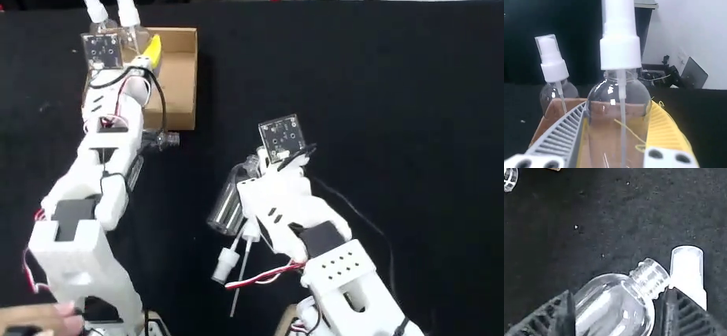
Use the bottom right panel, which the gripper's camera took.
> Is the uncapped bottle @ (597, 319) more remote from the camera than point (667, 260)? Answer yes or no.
no
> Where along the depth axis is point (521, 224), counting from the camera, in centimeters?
22
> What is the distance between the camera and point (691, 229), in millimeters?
204
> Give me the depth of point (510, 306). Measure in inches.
8
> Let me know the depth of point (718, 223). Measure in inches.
8
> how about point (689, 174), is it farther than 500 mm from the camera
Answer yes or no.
no
